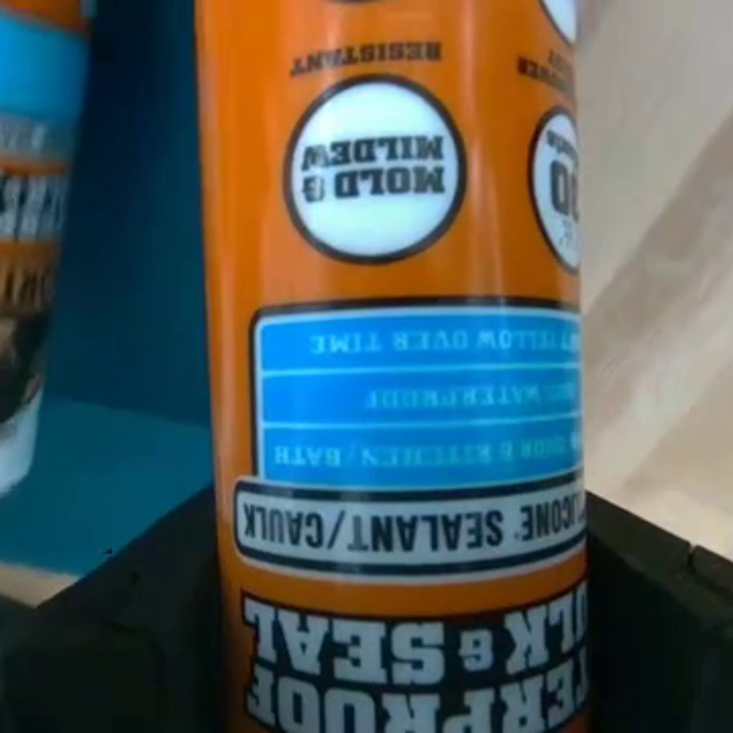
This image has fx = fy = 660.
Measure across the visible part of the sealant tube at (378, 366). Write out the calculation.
Physical size ≈ 3.9 cm
Opposite edges: (211, 370), (580, 362)
Size in pixels = sqrt((580 - 211)^2 + (370 - 362)^2) = 369 px
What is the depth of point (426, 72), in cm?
6.0
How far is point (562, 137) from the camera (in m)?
0.07
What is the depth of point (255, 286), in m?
0.07
